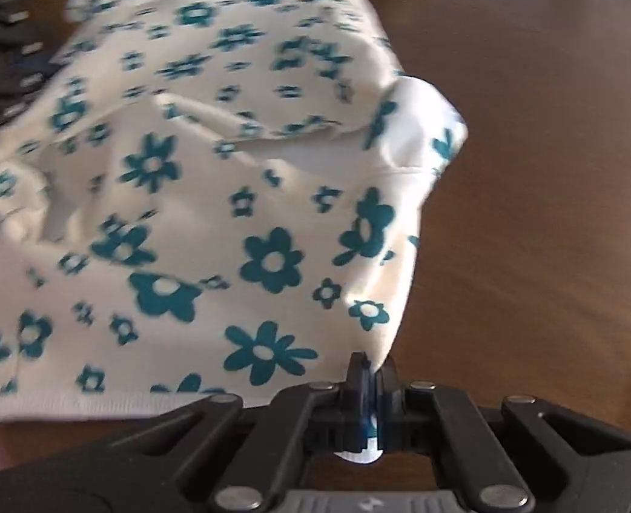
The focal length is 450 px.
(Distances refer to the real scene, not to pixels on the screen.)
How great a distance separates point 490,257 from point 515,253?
1.3 centimetres

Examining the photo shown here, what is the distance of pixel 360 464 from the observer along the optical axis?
147mm

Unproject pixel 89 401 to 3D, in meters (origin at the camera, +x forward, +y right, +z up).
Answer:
(0.153, -0.088, -0.055)

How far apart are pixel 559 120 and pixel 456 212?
11.3cm

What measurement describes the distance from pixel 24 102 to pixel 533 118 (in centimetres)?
33.5

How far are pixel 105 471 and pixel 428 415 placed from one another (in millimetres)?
65

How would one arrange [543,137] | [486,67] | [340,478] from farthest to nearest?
1. [486,67]
2. [543,137]
3. [340,478]

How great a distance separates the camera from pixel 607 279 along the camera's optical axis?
19.2cm

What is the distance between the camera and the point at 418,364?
0.180m

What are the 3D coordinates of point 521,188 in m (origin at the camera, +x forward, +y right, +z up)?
(0.225, 0.110, 0.037)

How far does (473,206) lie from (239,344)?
13.8 centimetres

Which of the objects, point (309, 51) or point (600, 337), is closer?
point (600, 337)

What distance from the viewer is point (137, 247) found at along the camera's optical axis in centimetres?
18.4

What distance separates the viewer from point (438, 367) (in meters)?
0.179

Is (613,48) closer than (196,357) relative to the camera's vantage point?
No

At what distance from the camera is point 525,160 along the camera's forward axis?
23.6 cm

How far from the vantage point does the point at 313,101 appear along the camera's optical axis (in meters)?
0.241

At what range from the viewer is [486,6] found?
0.341 meters

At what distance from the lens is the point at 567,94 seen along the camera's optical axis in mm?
269

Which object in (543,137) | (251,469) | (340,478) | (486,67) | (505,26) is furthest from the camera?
(505,26)

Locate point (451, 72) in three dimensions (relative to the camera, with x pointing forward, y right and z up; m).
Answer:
(0.284, 0.091, 0.127)

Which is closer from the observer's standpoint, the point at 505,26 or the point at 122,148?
the point at 122,148

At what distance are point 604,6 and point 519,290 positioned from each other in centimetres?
38.4
